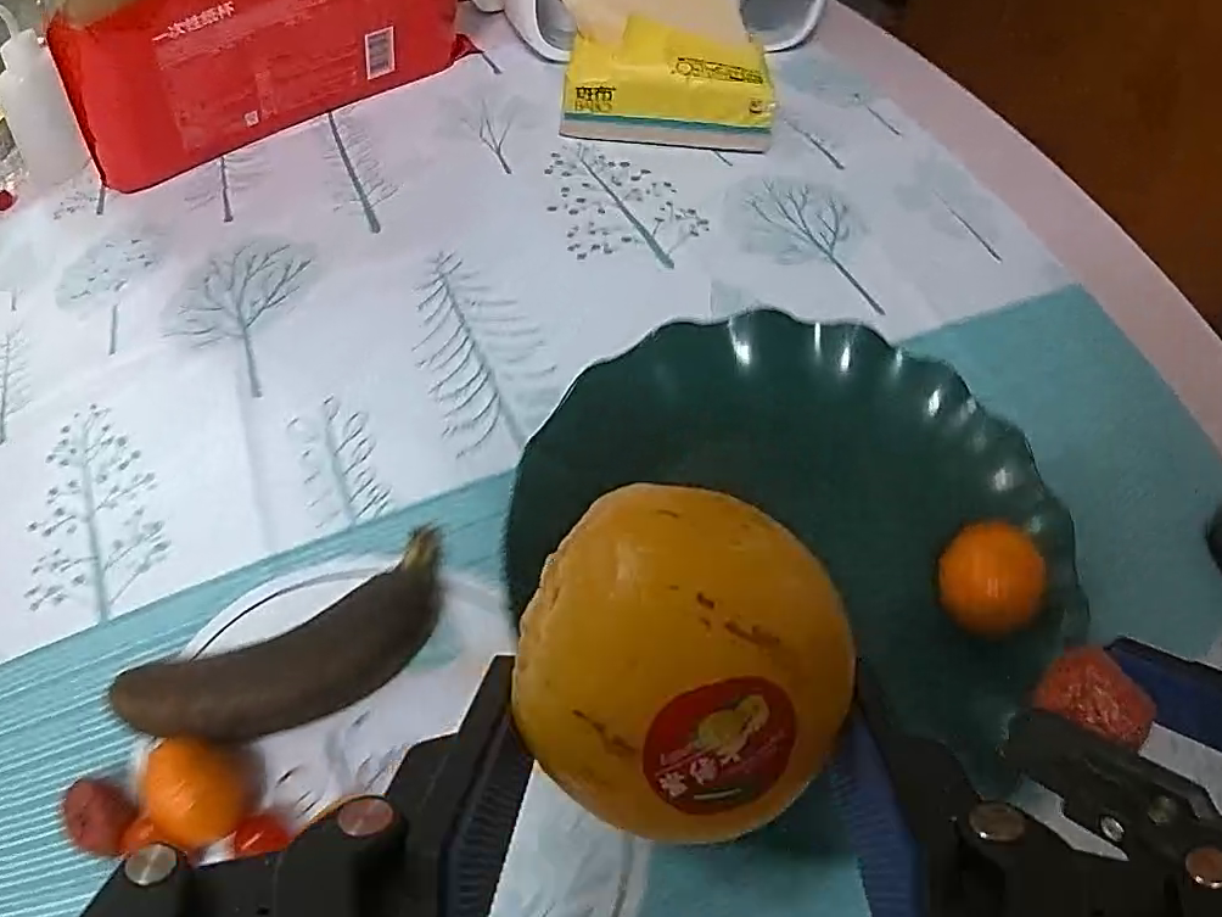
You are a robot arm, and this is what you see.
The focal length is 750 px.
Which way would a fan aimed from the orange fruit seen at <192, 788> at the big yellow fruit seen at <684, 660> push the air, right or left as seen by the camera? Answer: right
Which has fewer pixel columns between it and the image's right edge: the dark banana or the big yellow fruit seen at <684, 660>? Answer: the big yellow fruit
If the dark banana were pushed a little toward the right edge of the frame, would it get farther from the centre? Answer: no
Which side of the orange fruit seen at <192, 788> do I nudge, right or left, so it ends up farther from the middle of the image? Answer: right
